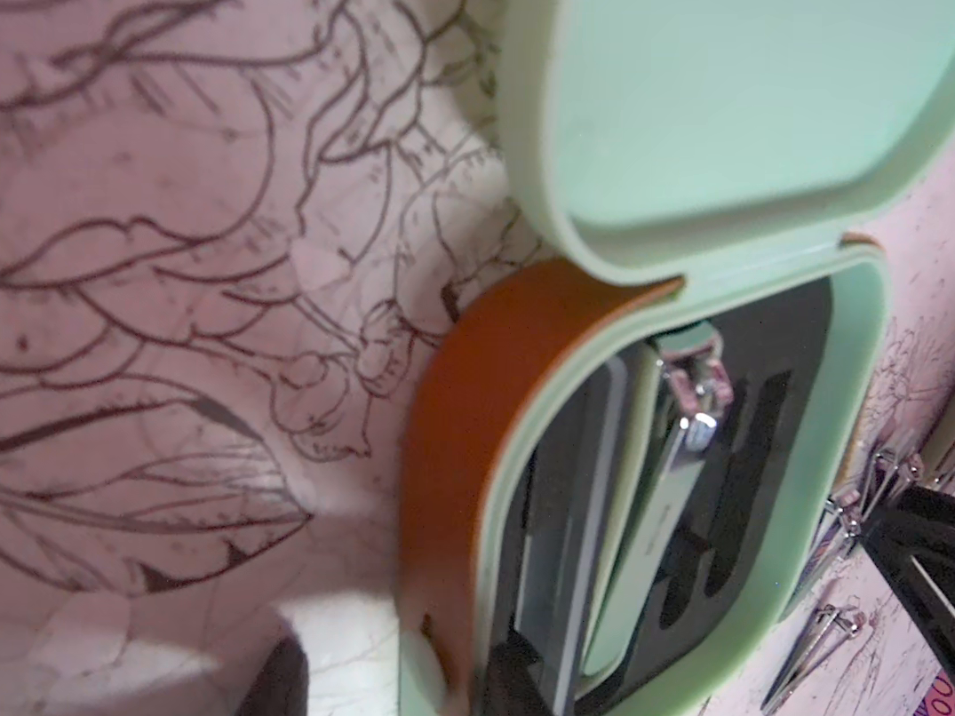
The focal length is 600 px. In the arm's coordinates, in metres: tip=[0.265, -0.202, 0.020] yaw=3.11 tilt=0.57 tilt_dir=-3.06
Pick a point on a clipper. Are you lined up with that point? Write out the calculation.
Clipper: at (680, 461)
Spot straight below the gripper: (394, 676)
Error right in the image ~ 0.050 m
Error up in the image ~ 0.026 m
Image right, in the arm's axes = (cos(yaw), sin(yaw)) = (cos(3.11), sin(3.11)) = (-1.000, 0.032)
Image up, in the arm's axes = (-sin(yaw), cos(yaw)) = (-0.032, -1.000)
Move = error right * image right + error up * image up = 0.050 * (-1.000, 0.032) + 0.026 * (-0.032, -1.000) = (-0.051, -0.024) m
Target = tip + move = (0.265, -0.202) + (-0.051, -0.024) = (0.214, -0.226) m
Distance to move = sqrt((-0.051)**2 + (-0.024)**2) = 0.056 m
Lined up (within 0.02 m)? 0.056 >= 0.02, so no
